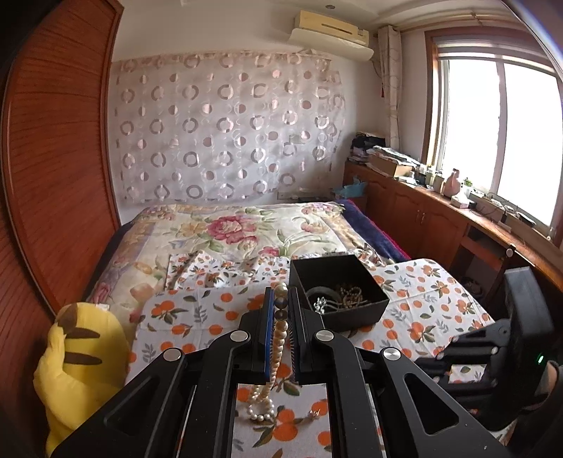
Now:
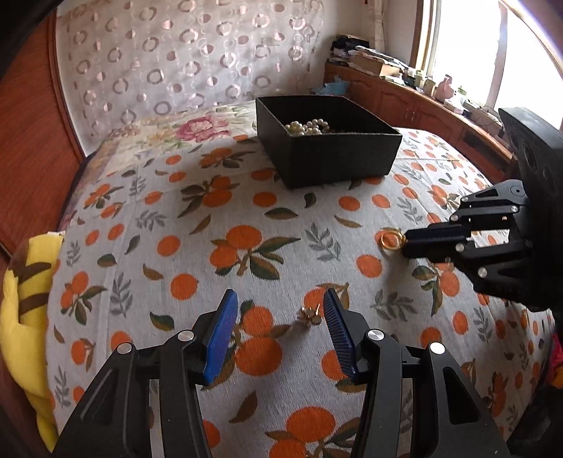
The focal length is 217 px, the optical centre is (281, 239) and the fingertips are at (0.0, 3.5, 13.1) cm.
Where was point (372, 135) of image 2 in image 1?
[367, 306]
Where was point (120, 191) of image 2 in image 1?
[186, 314]
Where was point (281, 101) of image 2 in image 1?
[306, 262]
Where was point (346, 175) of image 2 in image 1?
[347, 328]
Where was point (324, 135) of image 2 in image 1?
[335, 313]
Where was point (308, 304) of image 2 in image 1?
[313, 409]
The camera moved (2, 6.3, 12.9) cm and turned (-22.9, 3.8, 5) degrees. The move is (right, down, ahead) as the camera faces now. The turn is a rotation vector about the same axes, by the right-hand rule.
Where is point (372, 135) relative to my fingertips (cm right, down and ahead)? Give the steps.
In image 1: (367, 306)
Lens distortion: too large to triangulate
Depth by eye ≈ 17.2 cm
Right of the camera ≈ 8.5 cm
Down from the camera ≈ -9.7 cm
From the fingertips = (right, down, depth) - fingertips = (8.5, -9.7, 17.2) - (0.0, 3.5, 13.1) = (8.5, -13.2, 4.1) cm
Is that point where the fingertips would close? no
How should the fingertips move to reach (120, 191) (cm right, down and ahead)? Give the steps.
In image 1: (186, 314)
Lens distortion: too large to triangulate
Depth by eye ≈ 20.2 cm
Right of the camera ≈ -19.1 cm
Down from the camera ≈ -5.7 cm
From the fingertips = (right, down, depth) - fingertips = (-19.1, -5.7, 20.2) - (0.0, 3.5, 13.1) = (-19.1, -9.2, 7.1) cm
Is that point where the fingertips would close? no
